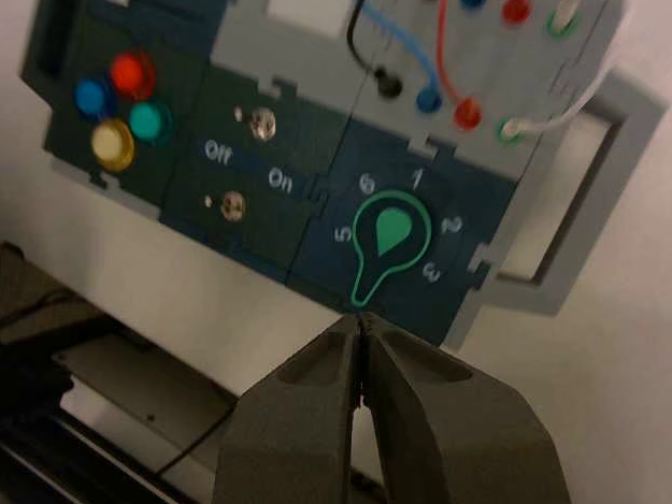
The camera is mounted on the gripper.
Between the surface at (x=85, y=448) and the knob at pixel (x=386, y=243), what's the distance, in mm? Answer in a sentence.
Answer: I'd say 384 mm.
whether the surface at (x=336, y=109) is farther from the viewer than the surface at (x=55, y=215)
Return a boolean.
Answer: false
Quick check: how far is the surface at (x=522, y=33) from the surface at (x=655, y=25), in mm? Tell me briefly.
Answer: 124 mm or so.
